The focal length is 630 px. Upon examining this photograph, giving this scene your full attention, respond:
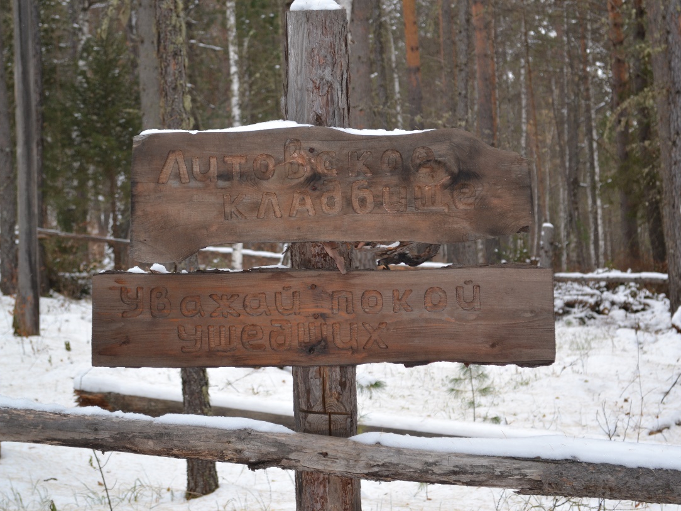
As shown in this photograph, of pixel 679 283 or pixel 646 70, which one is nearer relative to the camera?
pixel 679 283

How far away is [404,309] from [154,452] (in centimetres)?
127

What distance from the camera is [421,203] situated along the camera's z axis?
8.11 feet

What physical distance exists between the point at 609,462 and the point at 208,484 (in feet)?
10.3

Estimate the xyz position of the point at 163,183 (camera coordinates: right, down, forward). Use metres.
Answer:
(-0.71, -0.29, 2.52)

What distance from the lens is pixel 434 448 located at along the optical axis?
8.40 feet

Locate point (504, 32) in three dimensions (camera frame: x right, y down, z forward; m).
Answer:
(6.10, -8.31, 23.37)

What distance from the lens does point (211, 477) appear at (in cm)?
469

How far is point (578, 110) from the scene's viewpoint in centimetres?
2202

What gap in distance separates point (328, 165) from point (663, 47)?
8146 mm

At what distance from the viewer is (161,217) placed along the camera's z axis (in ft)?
8.26

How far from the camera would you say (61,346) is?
28.6 ft

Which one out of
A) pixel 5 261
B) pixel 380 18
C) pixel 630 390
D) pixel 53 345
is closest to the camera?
pixel 630 390

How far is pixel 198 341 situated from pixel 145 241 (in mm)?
451

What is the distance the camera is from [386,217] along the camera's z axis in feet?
8.11

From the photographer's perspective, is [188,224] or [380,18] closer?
[188,224]

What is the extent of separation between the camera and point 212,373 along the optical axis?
803 centimetres

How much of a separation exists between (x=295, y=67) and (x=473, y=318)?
4.54 ft

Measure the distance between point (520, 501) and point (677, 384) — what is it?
11.1 feet

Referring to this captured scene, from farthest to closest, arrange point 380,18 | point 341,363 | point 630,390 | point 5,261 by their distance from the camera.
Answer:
point 380,18
point 5,261
point 630,390
point 341,363

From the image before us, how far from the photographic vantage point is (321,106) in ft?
9.27

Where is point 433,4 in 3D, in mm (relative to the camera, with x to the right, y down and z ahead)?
(3380, -9075, 22750)

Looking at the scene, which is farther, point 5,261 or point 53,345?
point 5,261
